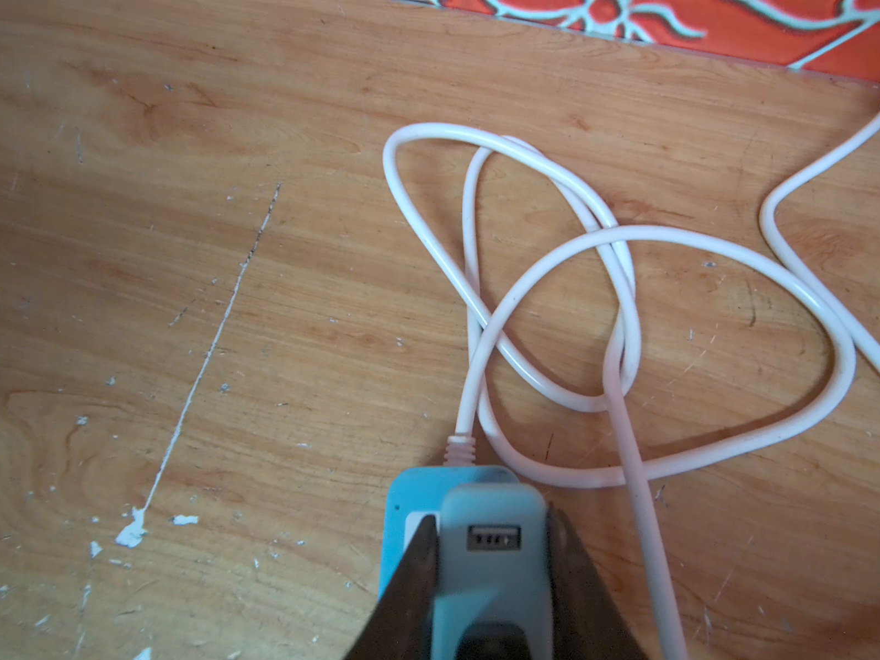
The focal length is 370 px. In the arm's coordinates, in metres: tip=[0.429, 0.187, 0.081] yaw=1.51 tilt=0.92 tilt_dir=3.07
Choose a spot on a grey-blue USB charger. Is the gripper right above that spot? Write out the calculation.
Grey-blue USB charger: at (492, 573)
Spot straight below the gripper: (497, 534)
Error right in the picture ≈ -0.001 m
Error up in the picture ≈ -0.006 m
Picture right, in the arm's axes = (cos(yaw), sin(yaw)) = (cos(1.51), sin(1.51)) = (0.061, 0.998)
Picture up, in the arm's axes = (-sin(yaw), cos(yaw)) = (-0.998, 0.061)
Move = error right · picture right + error up · picture up = -0.001 · (0.061, 0.998) + (-0.006) · (-0.998, 0.061) = (0.006, -0.001) m
Target = tip + move = (0.429, 0.187) + (0.006, -0.001) = (0.435, 0.186) m
Length of the move = √(0.006² + (-0.001)²) = 0.006 m
Lined up (within 0.02 m)? 0.006 < 0.02, so yes
